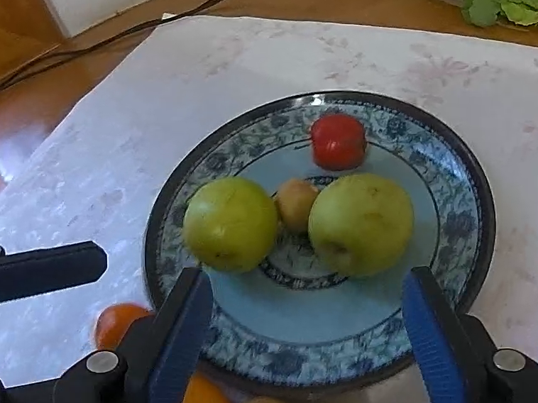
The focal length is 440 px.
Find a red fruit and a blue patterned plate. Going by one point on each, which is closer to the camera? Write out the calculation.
Red fruit: pixel (337, 134), depth ≈ 22.4 cm
Blue patterned plate: pixel (298, 330), depth ≈ 18.6 cm
Comparison: 18.6 < 22.4
Answer: blue patterned plate
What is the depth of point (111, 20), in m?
0.49
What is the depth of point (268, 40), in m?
0.36
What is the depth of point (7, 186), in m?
0.30
